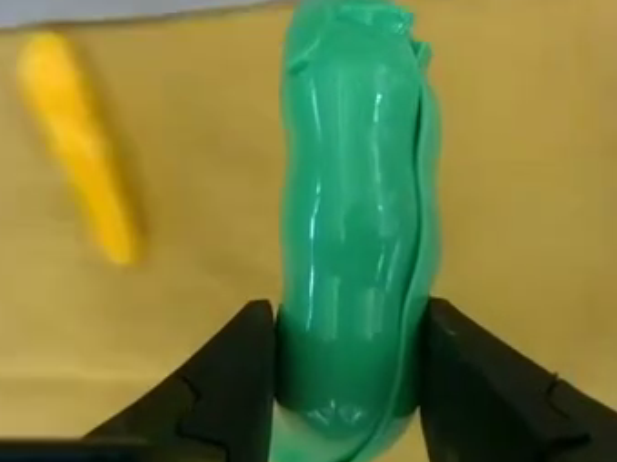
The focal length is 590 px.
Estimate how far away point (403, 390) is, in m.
0.09
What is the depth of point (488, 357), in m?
0.08
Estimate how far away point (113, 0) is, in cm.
16.4
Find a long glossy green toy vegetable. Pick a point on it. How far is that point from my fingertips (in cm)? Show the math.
Where the fingertips would meet: pixel (338, 332), depth ≈ 11.0 cm
Long glossy green toy vegetable: pixel (361, 235), depth ≈ 9.0 cm
Ahead = object depth - fingertip depth = 9.0 - 11.0 = -2.0 cm
Right of the fingertips ≈ 0.2 cm
Down from the fingertips ≈ -1.8 cm
Straight-line distance = sqrt(ahead^2 + right^2 + down^2) = sqrt((-2.0)^2 + 0.2^2 + (-1.8)^2) = 2.7 cm
